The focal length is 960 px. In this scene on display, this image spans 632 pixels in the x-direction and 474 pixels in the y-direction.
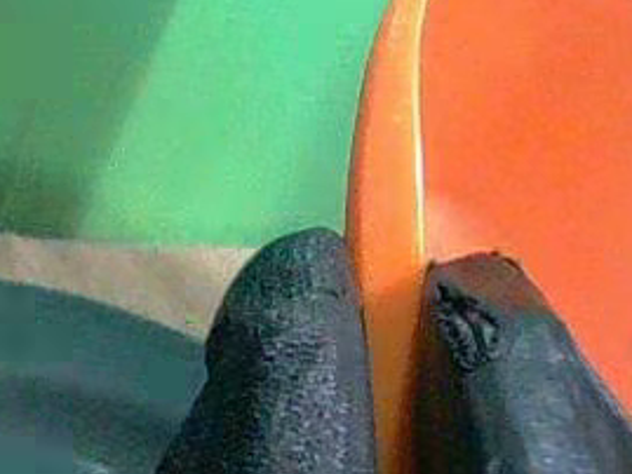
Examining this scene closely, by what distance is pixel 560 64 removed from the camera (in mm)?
212

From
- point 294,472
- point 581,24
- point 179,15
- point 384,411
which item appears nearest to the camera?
point 294,472

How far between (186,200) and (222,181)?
1.7 cm

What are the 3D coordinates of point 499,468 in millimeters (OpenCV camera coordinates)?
(12, 15, 65)

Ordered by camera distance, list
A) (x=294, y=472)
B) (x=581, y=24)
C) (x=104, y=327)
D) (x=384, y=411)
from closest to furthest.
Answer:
(x=294, y=472)
(x=384, y=411)
(x=581, y=24)
(x=104, y=327)

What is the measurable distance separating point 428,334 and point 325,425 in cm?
2.0

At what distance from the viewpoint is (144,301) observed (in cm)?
36.7

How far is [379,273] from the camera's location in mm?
89

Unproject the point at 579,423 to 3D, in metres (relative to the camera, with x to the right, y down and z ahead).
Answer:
(0.018, 0.013, 0.067)

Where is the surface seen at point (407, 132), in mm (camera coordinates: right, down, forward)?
(9, -10, 95)

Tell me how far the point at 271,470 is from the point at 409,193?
0.124 ft

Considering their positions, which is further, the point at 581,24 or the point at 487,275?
the point at 581,24

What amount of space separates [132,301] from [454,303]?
294 mm

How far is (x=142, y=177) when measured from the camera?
0.378 metres

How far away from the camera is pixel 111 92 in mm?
342

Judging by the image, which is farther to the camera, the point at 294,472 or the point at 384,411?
the point at 384,411

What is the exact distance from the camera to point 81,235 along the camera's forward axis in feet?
1.245

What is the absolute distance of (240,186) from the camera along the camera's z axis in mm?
416

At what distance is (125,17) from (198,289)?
0.393 ft

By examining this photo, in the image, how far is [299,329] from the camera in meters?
0.073

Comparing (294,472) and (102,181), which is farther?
(102,181)

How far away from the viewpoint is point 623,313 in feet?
0.764

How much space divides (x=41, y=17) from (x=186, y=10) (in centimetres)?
5.5
